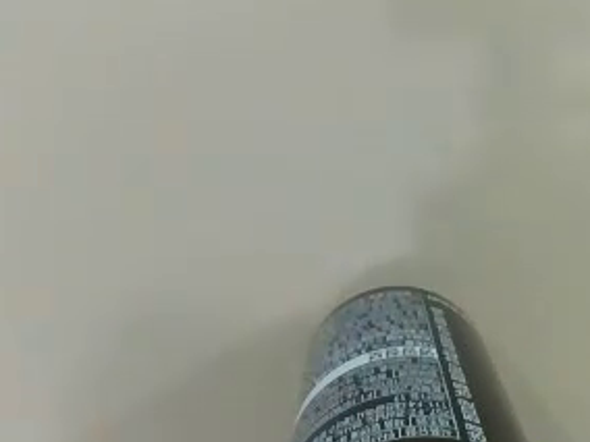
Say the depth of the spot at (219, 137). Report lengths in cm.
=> It's roughly 25.0 centimeters from the lens.
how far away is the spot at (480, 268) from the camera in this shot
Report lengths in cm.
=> Depth: 24.0 centimeters.
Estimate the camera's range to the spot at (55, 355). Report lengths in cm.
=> About 27.0 centimeters from the camera.
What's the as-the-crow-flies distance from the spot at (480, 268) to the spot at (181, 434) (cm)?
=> Best guess: 12.3 centimeters.
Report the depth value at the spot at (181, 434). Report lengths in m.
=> About 0.266 meters from the camera.
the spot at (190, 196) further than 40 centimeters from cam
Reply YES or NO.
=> NO
